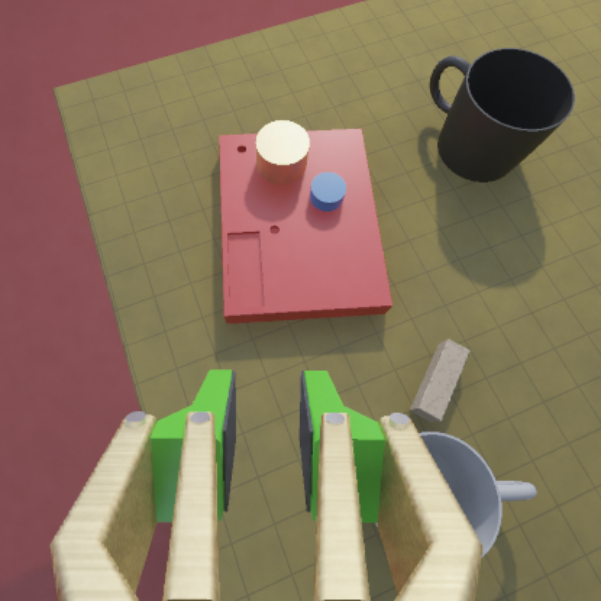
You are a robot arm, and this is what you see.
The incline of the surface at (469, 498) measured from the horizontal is 88 degrees.
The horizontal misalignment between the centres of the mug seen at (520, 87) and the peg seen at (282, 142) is 22 cm.
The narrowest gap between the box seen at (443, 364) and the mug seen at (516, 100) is 18 cm.
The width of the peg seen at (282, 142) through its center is 5 cm.
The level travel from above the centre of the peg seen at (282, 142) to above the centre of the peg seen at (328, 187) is 6 cm.
